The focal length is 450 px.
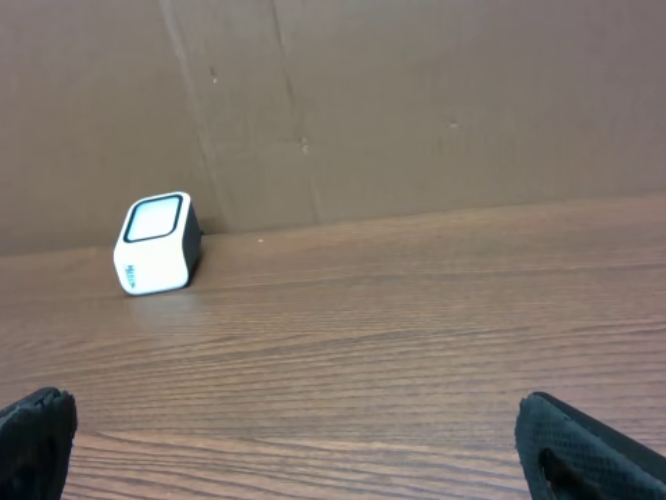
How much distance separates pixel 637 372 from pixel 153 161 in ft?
2.085

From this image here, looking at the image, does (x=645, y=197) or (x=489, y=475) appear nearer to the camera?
(x=489, y=475)

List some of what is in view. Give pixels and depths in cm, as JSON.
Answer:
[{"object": "cardboard wall", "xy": [421, 113], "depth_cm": 57.4}, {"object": "scanner", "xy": [154, 243], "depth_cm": 53.8}]

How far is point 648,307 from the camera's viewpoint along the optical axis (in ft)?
1.270

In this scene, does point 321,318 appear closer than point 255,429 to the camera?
No

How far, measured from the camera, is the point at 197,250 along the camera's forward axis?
62.4cm

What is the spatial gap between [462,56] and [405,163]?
144mm

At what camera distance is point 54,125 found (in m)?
0.670

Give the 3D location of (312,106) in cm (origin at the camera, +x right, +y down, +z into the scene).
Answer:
(-2.7, -18.9, 59.0)

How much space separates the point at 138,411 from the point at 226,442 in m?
0.097

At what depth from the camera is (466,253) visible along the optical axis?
20.33 inches

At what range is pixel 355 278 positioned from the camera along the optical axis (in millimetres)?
510

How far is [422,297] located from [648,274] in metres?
0.203

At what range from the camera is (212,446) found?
32.7 centimetres

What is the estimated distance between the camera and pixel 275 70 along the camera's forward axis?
1.888 ft

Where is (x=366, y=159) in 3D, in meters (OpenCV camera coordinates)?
(0.045, -0.123, 0.613)

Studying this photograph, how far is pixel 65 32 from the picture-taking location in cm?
59.6
